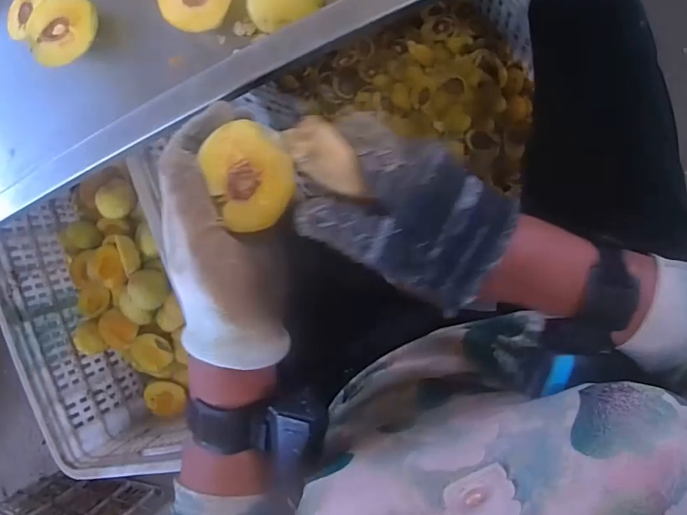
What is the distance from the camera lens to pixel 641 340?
10.36 inches

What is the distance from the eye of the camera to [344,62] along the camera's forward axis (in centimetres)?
73.4

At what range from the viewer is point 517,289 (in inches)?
10.12

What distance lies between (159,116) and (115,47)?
0.408 ft

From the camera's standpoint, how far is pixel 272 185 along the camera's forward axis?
31.6cm

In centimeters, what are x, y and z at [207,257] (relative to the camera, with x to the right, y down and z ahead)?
(-7.4, 0.0, 27.6)

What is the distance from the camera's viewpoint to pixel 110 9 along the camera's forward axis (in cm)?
41.6

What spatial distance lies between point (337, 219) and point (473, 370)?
0.162 m

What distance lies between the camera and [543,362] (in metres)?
0.288

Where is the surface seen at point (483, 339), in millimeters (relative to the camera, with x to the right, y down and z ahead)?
(104, 61, 366)

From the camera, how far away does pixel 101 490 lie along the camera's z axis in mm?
935

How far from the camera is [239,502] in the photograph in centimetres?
33.0

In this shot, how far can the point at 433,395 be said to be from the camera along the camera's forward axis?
35.0cm

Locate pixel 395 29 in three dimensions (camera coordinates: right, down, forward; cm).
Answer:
(8.5, -32.1, 68.9)
